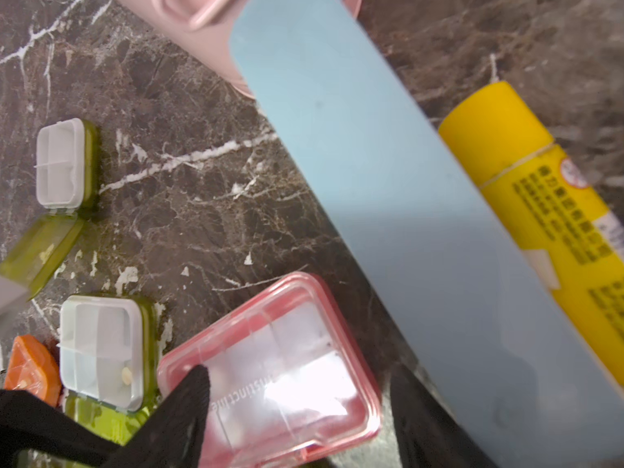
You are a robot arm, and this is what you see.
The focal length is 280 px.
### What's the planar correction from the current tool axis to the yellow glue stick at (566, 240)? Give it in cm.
7.3 centimeters to the right, 5.1 centimeters up

